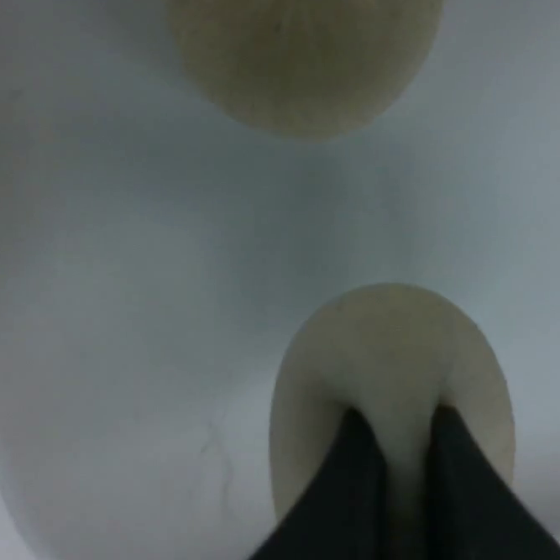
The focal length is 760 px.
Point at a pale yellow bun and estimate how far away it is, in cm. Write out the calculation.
Location: (304, 28)
Opposite edges: (180, 47), (430, 47)
Size in the image = 430 - 180 = 250 px
Physical size ≈ 4.7 cm
Distance from the camera = focal length · physical size / size in the image = 760 · 4.7 / 250 = 14.3 cm
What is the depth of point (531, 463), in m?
0.196
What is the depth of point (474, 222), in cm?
18.2
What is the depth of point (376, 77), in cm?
14.1
